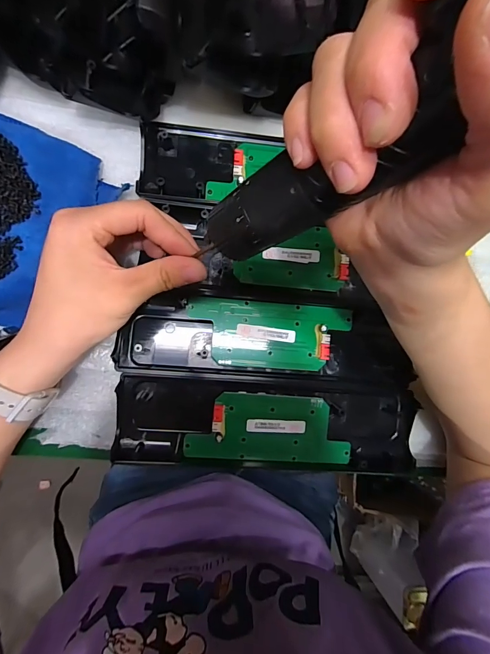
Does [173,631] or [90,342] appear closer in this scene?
[90,342]

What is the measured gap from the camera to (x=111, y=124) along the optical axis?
289mm

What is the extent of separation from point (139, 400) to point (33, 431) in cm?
8.7

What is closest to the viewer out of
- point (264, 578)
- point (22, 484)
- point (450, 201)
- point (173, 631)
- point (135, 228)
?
point (450, 201)

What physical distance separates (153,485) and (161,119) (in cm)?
40.7

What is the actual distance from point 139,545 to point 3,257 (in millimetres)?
313

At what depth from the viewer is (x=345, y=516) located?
3.542 feet

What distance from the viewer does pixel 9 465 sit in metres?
0.955

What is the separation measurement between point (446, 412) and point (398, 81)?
21.8cm

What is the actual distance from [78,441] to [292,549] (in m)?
0.264

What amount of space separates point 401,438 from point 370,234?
22.5cm

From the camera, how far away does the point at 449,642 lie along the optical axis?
20.2 cm

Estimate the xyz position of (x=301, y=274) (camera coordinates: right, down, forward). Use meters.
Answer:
(0.047, -0.044, 0.297)

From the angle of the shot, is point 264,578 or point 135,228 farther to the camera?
point 264,578

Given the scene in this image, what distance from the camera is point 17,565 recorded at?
0.982 metres

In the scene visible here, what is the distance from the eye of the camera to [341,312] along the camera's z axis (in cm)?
30.1

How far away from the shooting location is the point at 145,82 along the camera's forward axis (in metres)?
0.264

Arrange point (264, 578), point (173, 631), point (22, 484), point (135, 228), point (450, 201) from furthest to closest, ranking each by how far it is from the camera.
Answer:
point (22, 484) → point (264, 578) → point (173, 631) → point (135, 228) → point (450, 201)

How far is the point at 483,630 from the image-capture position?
7.53 inches

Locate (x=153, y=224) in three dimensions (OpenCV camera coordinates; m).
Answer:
(-0.055, -0.062, 0.212)

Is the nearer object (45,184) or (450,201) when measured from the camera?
(450,201)

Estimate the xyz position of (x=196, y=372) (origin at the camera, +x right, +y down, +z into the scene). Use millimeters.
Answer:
(-39, 37, 290)

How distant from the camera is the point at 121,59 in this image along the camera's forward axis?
0.860 ft
